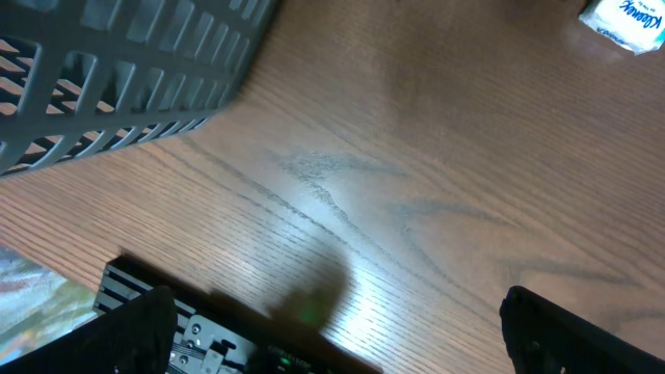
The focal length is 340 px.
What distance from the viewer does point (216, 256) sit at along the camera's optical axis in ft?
1.124

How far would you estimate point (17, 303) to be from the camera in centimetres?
39.2

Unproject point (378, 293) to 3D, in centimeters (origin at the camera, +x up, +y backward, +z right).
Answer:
(-10.2, -32.5, 4.2)

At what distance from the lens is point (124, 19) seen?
0.138 m

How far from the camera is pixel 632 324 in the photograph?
11.60 inches

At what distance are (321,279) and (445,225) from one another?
0.128 metres

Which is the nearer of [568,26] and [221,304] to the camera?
[568,26]

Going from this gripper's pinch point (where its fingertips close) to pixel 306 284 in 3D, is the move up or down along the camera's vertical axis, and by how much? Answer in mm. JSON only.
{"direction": "down", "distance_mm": 61}

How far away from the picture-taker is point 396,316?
326 millimetres

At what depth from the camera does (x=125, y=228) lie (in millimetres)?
352

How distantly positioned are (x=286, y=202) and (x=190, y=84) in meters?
0.139

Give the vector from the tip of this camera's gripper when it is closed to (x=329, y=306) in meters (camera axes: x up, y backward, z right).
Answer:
(-0.084, -0.239, -0.004)

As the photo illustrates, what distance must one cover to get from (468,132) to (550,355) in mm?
241

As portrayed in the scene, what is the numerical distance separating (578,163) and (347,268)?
21.9cm

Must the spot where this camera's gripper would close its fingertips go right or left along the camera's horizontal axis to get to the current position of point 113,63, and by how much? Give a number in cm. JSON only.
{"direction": "left", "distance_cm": 9.7}

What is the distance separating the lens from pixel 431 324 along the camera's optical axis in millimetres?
323

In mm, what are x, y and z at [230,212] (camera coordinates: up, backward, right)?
(-24, -332, -103)

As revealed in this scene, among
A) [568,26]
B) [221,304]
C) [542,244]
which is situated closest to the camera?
[568,26]

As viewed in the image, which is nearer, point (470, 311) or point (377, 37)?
point (377, 37)

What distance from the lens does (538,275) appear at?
11.79 inches

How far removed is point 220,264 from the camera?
0.344 meters

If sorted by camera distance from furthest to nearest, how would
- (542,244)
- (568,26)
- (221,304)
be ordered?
(221,304) → (542,244) → (568,26)

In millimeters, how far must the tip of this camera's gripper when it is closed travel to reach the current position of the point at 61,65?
130

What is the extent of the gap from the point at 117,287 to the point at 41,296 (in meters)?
0.121

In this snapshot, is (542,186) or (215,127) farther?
(215,127)

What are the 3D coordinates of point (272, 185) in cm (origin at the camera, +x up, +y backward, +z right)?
(0.2, -32.0, -5.9)

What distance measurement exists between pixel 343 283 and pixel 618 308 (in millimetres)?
245
